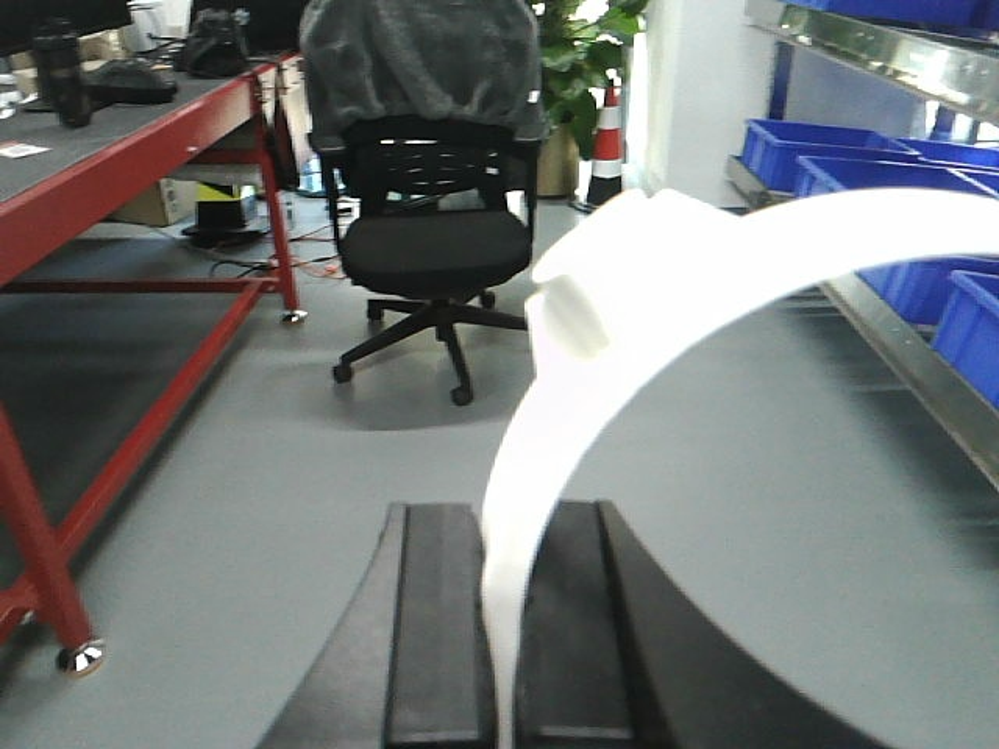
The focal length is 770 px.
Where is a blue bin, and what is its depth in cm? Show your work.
Location: (965, 339)
Edges: (965, 272), (965, 378)
Span in the image = 378 − 272 = 106 px
True span ≈ 19.2 cm
Distance = focal length × true span ÷ span in the image = 770 × 19.2 ÷ 106 = 139.5 cm
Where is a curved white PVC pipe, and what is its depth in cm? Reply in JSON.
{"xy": [657, 272], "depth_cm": 9.2}
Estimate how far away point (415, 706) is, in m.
0.075
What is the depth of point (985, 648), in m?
1.361
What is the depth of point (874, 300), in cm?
169.5
